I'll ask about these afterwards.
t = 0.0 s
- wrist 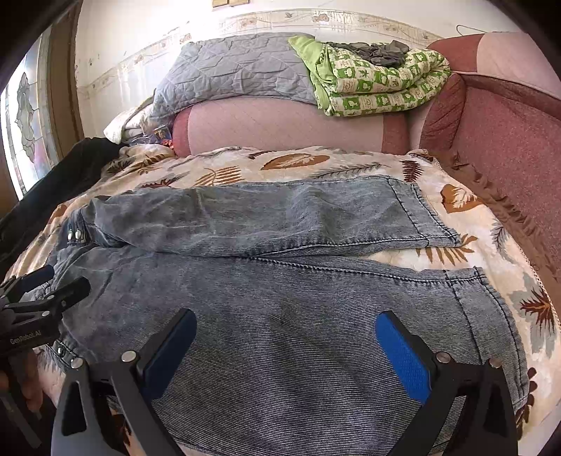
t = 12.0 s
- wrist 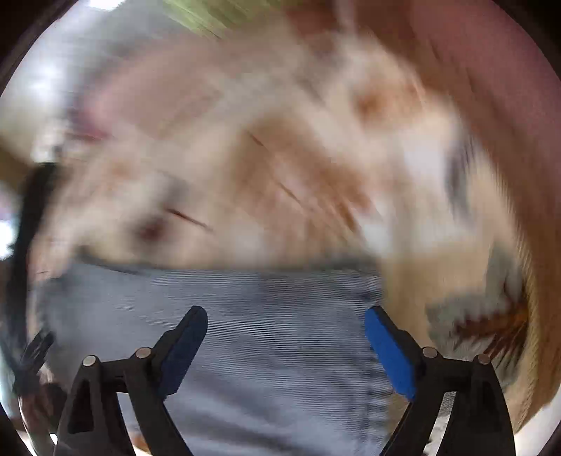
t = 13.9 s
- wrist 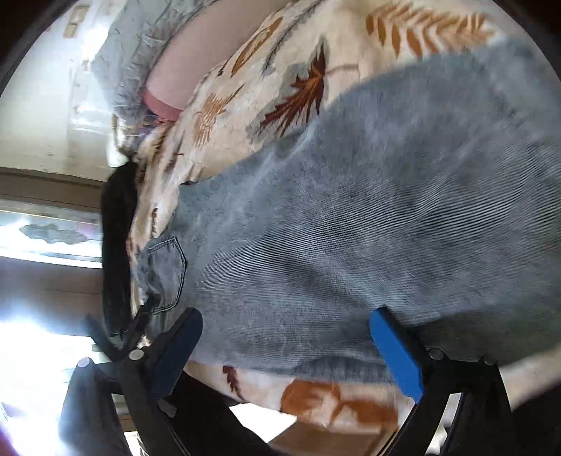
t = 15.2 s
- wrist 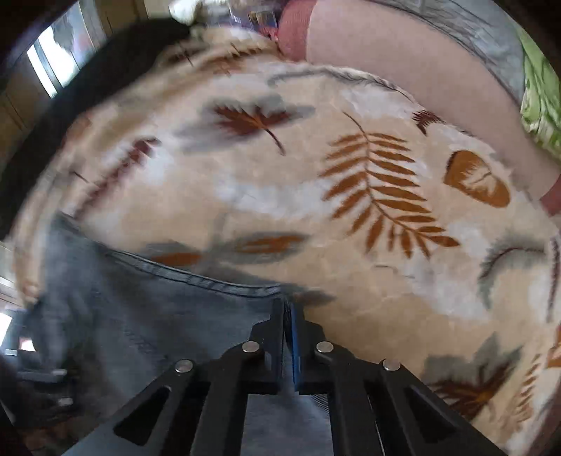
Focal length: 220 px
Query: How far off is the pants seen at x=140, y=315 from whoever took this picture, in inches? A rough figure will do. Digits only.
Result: 3
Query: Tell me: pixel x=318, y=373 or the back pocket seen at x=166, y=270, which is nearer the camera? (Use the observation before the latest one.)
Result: pixel x=318, y=373
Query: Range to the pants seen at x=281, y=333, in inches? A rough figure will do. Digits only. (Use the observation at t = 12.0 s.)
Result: 6
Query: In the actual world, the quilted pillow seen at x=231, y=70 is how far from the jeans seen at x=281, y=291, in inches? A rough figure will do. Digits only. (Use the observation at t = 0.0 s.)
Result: 25
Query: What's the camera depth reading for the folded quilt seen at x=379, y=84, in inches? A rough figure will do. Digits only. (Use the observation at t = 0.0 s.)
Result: 15
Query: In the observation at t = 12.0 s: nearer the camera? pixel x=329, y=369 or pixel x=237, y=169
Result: pixel x=329, y=369
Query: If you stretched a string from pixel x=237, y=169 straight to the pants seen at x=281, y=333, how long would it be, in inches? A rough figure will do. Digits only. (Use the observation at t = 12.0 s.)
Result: 6
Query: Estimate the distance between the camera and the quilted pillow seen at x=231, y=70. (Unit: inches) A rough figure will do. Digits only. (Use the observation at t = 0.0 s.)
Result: 18
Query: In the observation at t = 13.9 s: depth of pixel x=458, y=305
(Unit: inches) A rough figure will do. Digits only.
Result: 3
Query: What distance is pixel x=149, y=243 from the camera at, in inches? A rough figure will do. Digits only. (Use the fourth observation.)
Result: 5
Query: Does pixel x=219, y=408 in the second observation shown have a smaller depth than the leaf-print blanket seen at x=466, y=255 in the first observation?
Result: yes
